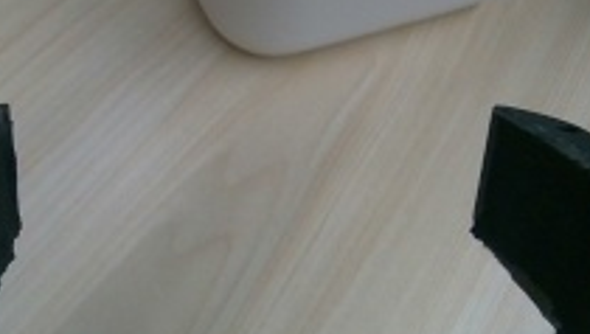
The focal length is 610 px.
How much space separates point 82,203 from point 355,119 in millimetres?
125

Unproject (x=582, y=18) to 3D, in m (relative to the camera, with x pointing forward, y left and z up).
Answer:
(0.333, -0.146, 0.077)

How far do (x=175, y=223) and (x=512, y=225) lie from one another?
0.548ft

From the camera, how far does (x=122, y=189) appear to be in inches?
9.66

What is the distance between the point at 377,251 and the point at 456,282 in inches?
1.27

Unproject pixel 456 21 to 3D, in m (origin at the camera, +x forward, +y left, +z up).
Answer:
(0.316, -0.080, 0.074)

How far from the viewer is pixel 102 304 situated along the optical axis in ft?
0.743

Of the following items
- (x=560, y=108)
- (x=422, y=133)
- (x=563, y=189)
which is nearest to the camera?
(x=563, y=189)

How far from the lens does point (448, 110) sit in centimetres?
29.3

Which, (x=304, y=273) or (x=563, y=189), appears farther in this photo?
(x=304, y=273)

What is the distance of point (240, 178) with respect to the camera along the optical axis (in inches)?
10.18

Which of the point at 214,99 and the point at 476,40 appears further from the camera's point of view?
the point at 476,40

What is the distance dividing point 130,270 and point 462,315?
0.129 meters

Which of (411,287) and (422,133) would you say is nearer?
(411,287)

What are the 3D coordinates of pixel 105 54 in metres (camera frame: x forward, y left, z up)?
(0.269, 0.087, 0.051)

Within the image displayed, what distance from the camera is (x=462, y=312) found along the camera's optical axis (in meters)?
0.255

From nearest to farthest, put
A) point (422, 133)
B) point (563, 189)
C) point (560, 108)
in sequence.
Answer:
point (563, 189), point (422, 133), point (560, 108)

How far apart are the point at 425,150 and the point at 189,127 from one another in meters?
0.104

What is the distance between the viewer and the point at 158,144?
0.842 ft

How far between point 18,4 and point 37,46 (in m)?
0.028

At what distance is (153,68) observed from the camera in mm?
271

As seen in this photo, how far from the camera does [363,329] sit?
0.244 metres

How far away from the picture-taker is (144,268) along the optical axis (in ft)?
0.772
